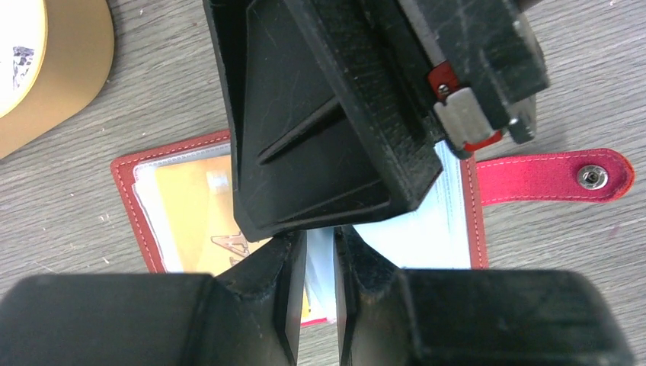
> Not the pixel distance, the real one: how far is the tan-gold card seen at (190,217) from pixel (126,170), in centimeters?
3.7 centimetres
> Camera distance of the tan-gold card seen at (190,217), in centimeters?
14.7 centimetres
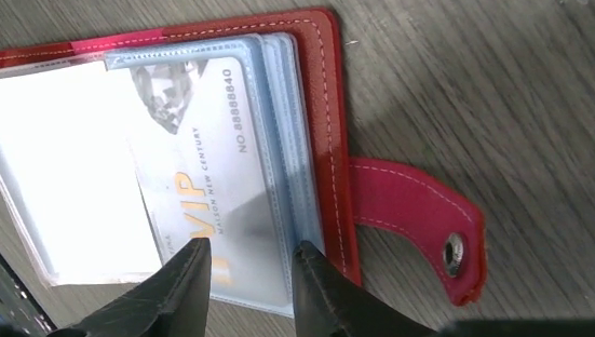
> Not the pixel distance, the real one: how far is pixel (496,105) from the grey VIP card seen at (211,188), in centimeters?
8.4 centimetres
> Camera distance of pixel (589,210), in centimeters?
11.4 centimetres
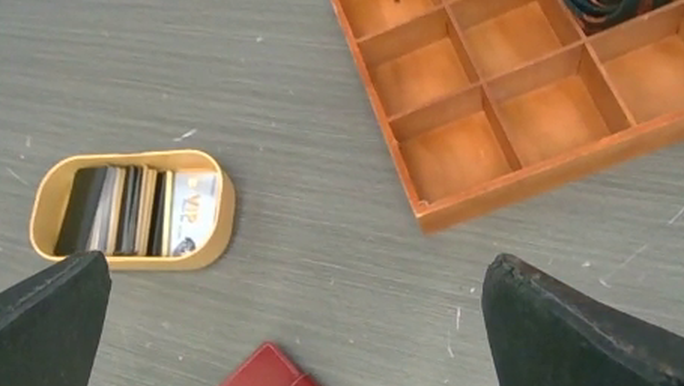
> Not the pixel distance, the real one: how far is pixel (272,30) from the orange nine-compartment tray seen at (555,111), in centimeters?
28.7 centimetres
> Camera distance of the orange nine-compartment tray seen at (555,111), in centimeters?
54.5 centimetres
